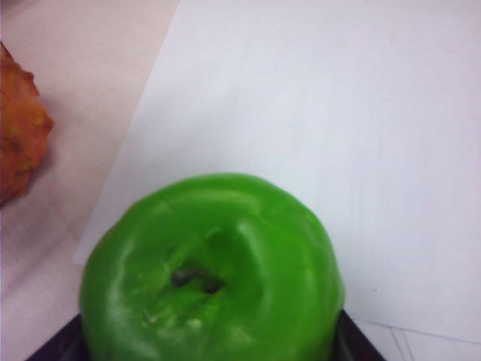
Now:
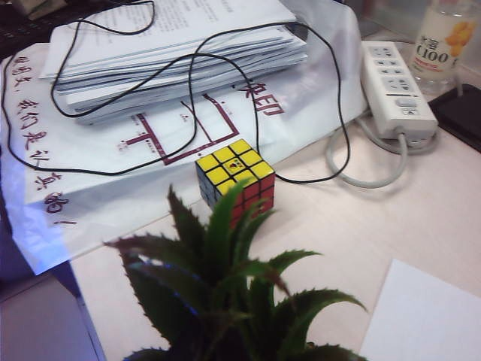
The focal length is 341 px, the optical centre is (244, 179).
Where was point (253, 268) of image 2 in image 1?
moved
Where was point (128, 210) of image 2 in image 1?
out of view
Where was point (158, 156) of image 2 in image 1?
out of view
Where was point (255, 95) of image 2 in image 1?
out of view
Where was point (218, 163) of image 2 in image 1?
out of view
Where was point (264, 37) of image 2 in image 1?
out of view
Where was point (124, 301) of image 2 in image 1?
out of view
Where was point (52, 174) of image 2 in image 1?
out of view
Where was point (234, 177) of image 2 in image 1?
out of view
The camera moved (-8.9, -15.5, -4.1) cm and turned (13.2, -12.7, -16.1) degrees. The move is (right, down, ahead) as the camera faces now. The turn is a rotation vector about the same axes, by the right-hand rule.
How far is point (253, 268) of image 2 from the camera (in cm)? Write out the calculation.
Same point in image 1: it moved, so can't triangulate
Depth by eye ~ 8.6 cm
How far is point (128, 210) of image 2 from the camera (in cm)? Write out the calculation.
Same point in image 1: out of view, so can't triangulate
Depth by eye ~ 36.3 cm
